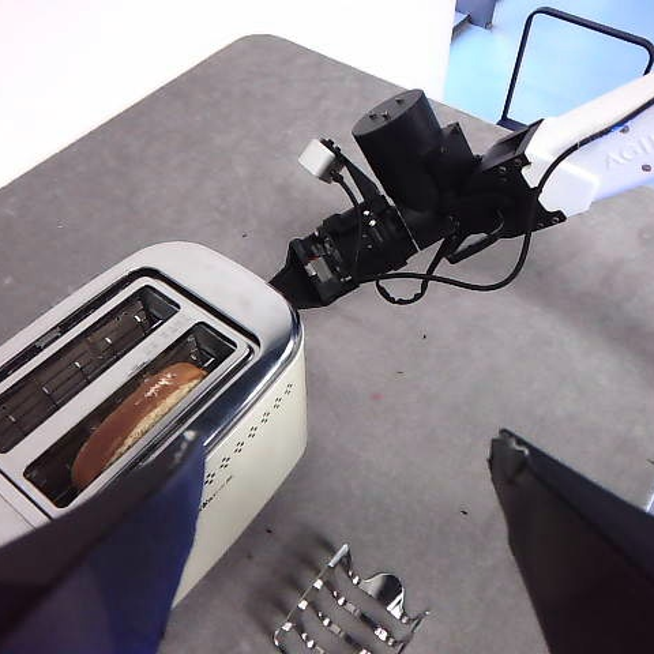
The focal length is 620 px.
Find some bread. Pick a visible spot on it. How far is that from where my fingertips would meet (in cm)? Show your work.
Where the fingertips would meet: at (350, 452), depth ≈ 13.3 cm
Bread: at (164, 388), depth ≈ 38.9 cm
Ahead = object depth − fingertip depth = 38.9 − 13.3 = 25.6 cm
Right of the fingertips ≈ -11.7 cm
Down from the fingertips ≈ 1.2 cm
Total distance = √(ahead² + right² + down²) = √(25.6² + (-11.7)² + 1.2²) = 28.2 cm
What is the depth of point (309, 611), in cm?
48.0
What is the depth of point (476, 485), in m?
0.546
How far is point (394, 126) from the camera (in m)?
0.472
